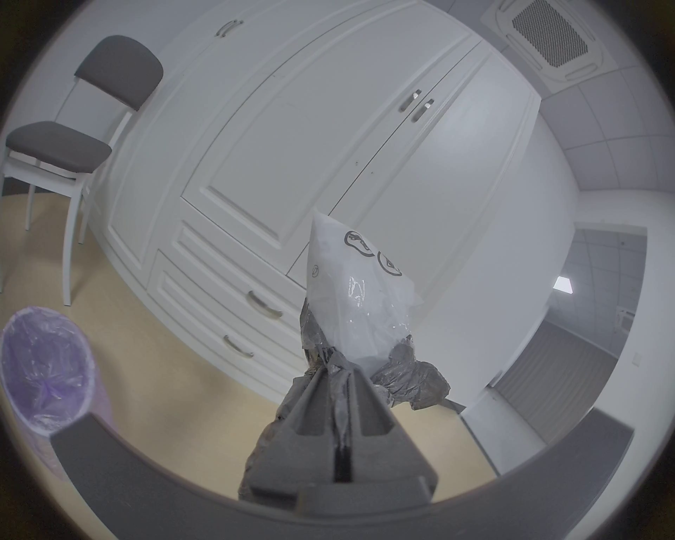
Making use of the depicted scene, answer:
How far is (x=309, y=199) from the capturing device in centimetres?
43.2

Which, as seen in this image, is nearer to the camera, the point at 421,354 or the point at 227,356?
the point at 227,356

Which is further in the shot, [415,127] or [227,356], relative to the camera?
[227,356]

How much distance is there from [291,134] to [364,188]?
0.238 meters

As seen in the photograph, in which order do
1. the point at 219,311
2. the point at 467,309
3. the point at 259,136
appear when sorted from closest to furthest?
1. the point at 259,136
2. the point at 219,311
3. the point at 467,309

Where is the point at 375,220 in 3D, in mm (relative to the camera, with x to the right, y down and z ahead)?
(97, -128, 449)

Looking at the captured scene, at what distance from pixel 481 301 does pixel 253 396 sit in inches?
58.86

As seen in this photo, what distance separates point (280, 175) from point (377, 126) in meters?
0.286

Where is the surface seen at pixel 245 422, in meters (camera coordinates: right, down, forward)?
(-0.288, 0.471, 0.428)

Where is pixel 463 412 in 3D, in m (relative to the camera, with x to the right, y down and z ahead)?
(1.329, 1.488, 1.375)

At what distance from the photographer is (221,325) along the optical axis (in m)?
0.487

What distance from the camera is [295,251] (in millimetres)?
455

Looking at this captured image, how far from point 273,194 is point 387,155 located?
30.7cm

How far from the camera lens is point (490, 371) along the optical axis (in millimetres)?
1280

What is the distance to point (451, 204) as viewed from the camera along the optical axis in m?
0.444

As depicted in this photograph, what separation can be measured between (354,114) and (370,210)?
27.0cm

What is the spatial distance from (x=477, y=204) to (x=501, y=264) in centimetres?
102.1

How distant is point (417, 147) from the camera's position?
0.411 m

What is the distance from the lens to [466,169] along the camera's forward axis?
42.3 cm

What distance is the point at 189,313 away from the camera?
1.571ft

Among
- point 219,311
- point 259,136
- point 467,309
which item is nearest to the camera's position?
point 259,136

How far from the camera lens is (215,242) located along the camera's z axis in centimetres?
43.6

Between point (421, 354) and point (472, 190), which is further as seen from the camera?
point (421, 354)
